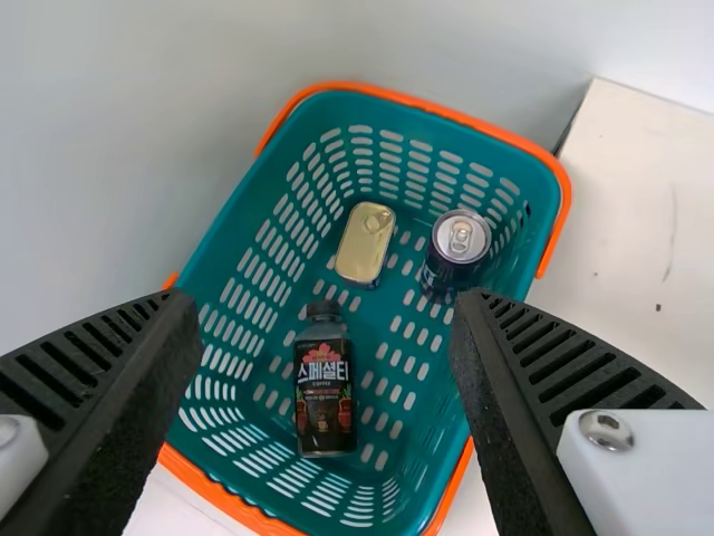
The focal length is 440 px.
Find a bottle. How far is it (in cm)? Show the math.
Pixel: (324, 346)
Opposite edges: (320, 300), (327, 455)
Apparent span = √((327 - 320)² + (455 - 300)²) = 155 px
Real span ≈ 16.2 cm
Depth = focal length × real span / apparent span = 440 × 16.2 / 155 = 46.0 cm
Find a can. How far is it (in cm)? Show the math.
Pixel: (460, 242)
Opposite edges: (427, 247), (479, 261)
Apparent span = √((479 - 427)² + (261 - 247)²) = 54 px
Real span ≈ 4.9 cm
Depth = focal length × real span / apparent span = 440 × 4.9 / 54 = 39.9 cm
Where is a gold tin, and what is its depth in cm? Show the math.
Pixel: (360, 257)
Opposite edges: (352, 283), (377, 203)
Apparent span = √((377 - 352)² + (283 - 203)²) = 84 px
Real span ≈ 10.6 cm
Depth = focal length × real span / apparent span = 440 × 10.6 / 84 = 55.5 cm
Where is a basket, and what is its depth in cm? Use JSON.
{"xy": [348, 144], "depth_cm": 49.4}
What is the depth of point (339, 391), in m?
0.449
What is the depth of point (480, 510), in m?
0.341
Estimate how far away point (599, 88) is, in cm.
46.5
